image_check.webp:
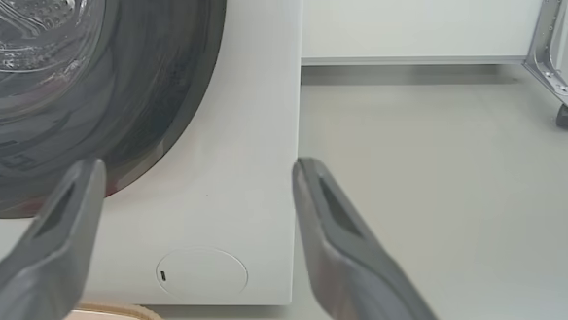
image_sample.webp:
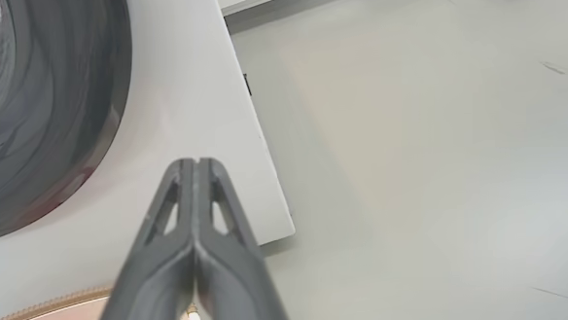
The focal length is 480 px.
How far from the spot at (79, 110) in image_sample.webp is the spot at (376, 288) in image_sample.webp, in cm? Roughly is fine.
38 centimeters or so.
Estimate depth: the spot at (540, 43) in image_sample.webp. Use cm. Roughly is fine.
The spot at (540, 43) in image_sample.webp sits about 84 centimeters away.
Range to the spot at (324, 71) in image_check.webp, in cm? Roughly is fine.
Roughly 124 centimeters from the viewpoint.
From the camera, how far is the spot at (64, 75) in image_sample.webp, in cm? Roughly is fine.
The camera is 39 centimeters from the spot at (64, 75) in image_sample.webp.
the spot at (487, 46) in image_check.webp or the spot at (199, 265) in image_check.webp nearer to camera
Closer: the spot at (199, 265) in image_check.webp
